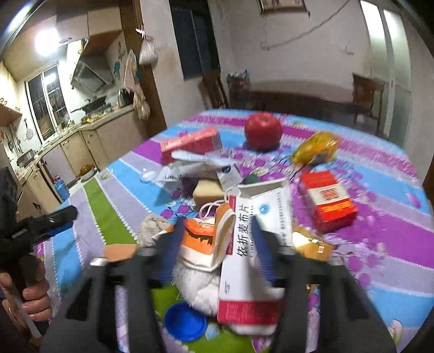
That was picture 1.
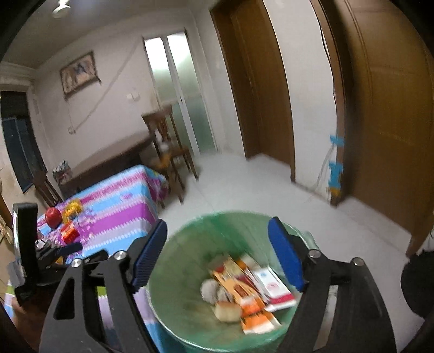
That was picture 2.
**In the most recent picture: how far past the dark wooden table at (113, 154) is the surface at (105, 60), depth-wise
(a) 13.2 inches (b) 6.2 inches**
a

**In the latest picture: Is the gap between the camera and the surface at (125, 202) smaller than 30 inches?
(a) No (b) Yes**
b

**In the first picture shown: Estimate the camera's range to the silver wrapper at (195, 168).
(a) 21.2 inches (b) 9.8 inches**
b

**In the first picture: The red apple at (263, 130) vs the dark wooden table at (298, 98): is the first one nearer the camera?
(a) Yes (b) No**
a

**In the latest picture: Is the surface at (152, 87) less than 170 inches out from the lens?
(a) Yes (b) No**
a

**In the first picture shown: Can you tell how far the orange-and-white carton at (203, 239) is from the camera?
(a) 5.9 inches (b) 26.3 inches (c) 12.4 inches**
a

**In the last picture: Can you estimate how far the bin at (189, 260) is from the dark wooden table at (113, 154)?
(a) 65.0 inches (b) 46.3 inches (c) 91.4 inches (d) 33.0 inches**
b

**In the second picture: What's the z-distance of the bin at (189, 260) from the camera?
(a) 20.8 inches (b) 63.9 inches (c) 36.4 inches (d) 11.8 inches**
d

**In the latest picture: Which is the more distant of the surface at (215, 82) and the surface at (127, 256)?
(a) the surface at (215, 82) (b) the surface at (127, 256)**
a

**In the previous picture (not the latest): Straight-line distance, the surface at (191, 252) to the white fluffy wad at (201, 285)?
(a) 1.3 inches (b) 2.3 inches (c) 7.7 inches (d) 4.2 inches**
a

